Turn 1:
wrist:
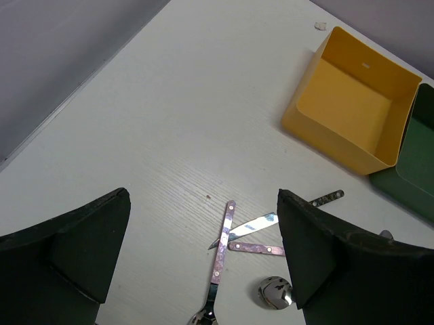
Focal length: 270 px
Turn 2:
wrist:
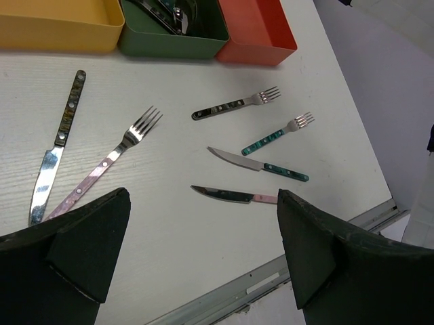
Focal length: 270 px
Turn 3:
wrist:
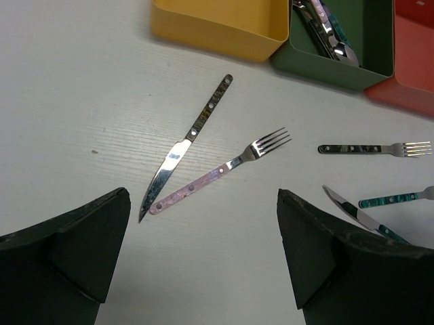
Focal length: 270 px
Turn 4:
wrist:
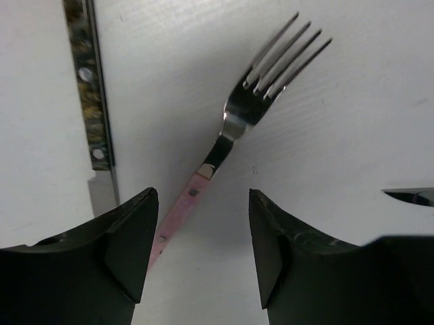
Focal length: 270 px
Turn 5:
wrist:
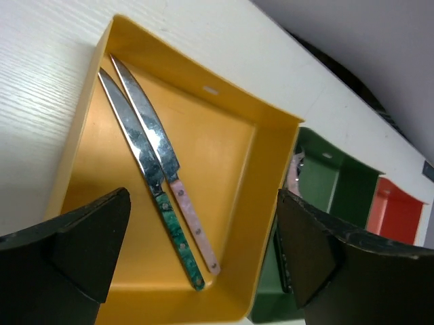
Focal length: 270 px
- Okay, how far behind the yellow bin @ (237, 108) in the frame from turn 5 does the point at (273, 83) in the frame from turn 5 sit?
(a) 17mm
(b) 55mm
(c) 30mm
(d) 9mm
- b
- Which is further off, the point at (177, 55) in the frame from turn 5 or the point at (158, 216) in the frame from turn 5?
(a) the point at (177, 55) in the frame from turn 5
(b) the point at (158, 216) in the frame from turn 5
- b
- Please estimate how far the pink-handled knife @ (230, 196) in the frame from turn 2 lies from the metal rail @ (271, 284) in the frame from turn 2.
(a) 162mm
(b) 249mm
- a
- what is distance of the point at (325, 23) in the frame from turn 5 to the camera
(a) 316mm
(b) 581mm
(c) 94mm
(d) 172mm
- a
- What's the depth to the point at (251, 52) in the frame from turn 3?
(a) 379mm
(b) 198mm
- a
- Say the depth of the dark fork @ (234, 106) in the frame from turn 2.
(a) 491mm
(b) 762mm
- a
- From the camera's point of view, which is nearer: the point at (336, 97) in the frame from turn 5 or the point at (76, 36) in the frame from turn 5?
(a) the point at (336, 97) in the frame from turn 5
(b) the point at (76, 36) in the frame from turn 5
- b
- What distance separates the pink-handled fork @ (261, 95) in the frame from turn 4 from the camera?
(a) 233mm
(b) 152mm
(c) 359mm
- b
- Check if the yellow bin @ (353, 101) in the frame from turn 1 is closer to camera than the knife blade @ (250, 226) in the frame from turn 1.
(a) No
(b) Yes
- a
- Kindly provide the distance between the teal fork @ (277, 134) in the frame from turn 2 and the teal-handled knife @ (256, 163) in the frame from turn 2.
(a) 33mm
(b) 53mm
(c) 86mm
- c
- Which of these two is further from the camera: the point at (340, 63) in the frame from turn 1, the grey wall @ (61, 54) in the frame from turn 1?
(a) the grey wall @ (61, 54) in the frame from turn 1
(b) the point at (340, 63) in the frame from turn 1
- b
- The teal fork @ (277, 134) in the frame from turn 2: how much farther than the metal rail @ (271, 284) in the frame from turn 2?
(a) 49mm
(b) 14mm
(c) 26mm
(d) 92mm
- d
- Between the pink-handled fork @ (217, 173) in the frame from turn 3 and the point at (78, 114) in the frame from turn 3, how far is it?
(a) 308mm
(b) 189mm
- b
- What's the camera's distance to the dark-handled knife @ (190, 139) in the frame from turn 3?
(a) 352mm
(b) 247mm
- a
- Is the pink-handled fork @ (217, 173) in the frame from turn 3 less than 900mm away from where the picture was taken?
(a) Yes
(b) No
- a
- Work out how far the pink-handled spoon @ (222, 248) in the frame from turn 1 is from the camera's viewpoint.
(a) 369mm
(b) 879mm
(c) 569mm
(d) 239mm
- a
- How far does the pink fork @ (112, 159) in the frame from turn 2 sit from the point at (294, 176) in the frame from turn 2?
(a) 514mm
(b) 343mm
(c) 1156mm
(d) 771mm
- b
